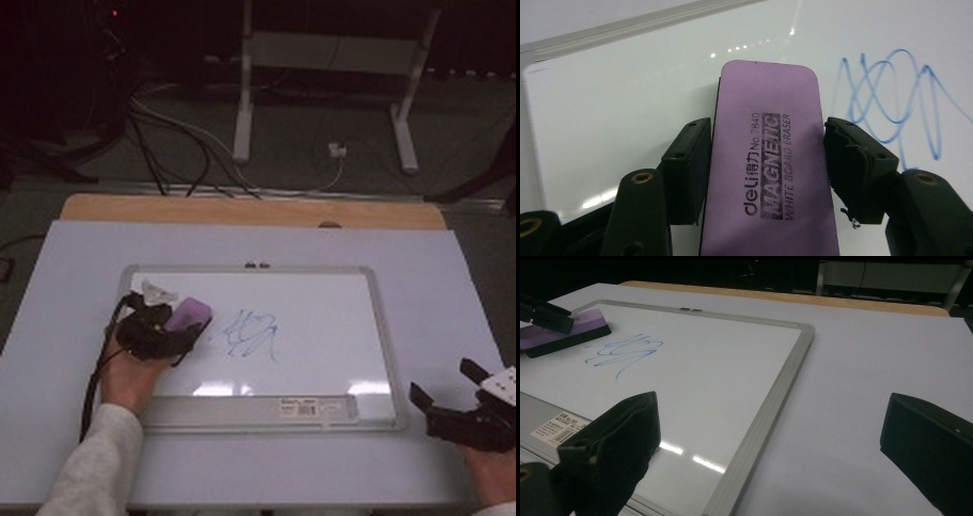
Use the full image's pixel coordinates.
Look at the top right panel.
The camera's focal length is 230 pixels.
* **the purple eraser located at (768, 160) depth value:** 0.086 metres
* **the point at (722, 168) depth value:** 0.084 metres
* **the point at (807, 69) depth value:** 0.107 metres
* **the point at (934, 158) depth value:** 0.138 metres
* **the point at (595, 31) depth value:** 0.160 metres
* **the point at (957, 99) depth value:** 0.161 metres
